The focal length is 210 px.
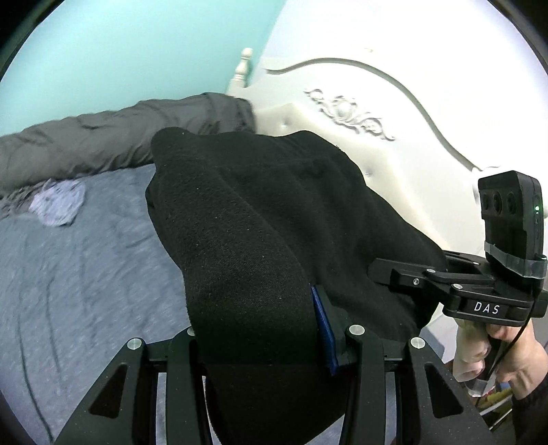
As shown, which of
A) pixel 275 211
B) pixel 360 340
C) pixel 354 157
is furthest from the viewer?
pixel 354 157

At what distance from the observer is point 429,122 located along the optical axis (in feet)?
1.331

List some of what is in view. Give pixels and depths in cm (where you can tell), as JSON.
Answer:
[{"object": "bed", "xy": [85, 274]}, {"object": "black garment", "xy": [274, 212], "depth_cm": 14.9}]

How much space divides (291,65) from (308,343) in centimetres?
91.2

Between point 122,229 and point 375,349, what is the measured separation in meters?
0.575

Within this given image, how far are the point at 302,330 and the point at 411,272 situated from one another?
0.394 feet

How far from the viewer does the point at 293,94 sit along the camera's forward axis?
0.695 meters

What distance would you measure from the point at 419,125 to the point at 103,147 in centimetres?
101.3

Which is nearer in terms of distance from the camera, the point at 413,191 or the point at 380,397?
the point at 380,397

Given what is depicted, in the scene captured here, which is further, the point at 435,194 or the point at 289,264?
the point at 435,194

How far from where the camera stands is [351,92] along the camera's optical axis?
1.776 feet

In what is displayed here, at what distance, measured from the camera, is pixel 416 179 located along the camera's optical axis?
48.8 cm

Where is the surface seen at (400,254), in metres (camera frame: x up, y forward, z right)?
(-0.019, 0.157, 0.108)

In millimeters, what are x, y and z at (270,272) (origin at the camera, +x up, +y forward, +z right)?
(-18, 95, -2)

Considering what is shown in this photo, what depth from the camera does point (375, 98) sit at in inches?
19.52

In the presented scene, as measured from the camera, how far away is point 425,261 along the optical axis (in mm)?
165

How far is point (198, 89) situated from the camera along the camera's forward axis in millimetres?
839

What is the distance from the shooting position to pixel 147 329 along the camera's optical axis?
302 millimetres
